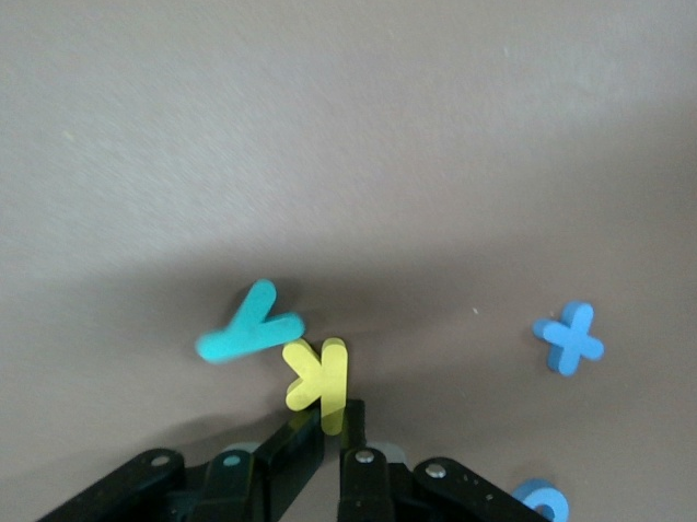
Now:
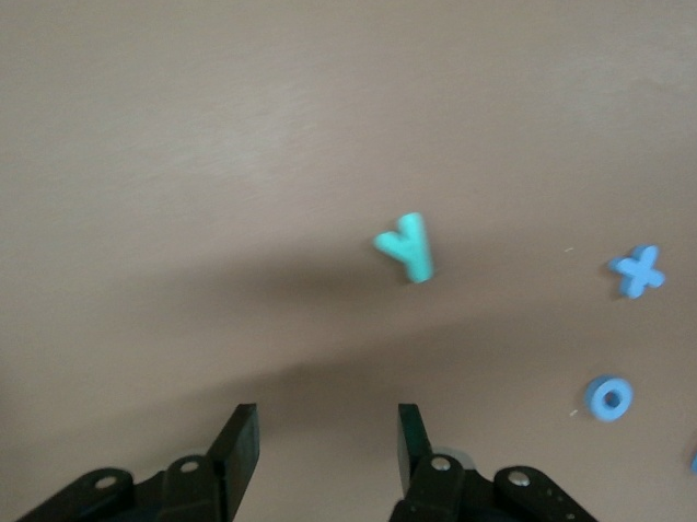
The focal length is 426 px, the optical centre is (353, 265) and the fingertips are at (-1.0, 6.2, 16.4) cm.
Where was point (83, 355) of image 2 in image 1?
out of view
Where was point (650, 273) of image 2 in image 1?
[585, 341]
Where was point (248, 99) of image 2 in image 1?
out of view
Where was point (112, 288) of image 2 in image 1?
out of view
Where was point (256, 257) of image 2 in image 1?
out of view
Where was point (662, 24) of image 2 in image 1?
[586, 11]
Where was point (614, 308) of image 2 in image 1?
[542, 388]
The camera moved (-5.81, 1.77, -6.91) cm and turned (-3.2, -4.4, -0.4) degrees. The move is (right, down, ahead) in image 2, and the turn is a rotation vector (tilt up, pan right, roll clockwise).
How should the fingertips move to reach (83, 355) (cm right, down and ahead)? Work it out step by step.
Match in image 1: out of view, so can't triangulate
Depth by eye ≈ 20.2 cm
Right of the camera ≈ -13.0 cm
Down from the camera ≈ 4.3 cm
Offset = (right, down, depth) − fingertips = (-13.0, 4.3, 20.2) − (-1.0, 6.2, 16.4) = (-12.0, -1.9, 3.8) cm
Is that point where the fingertips would close? no
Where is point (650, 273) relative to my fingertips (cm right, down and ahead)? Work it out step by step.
Match in image 1: (585, 341)
Lens distortion: small
Without the rotation = (585, 341) rotated by (3.2, 4.4, 0.4) degrees = (627, 321)
Shift in y = 321 − 273 = 48 px
Pixels from centre = 321 − 265 = 56 px
Depth = (focal length × move down − pixels from centre × move ahead) ÷ shift = (426 × 1.77 − 56 × (-6.91)) ÷ 48 = (754.02 − (-386.96)) ÷ 48 = 1140.98 ÷ 48 = 23.8 cm
Right of the camera ≈ 16.8 cm
Down from the camera ≈ 0.4 cm
Offset = (right, down, depth) − fingertips = (16.8, 0.4, 23.8) − (-1.0, 6.2, 16.4) = (17.8, -5.8, 7.4) cm
Is that point where the fingertips would close? no
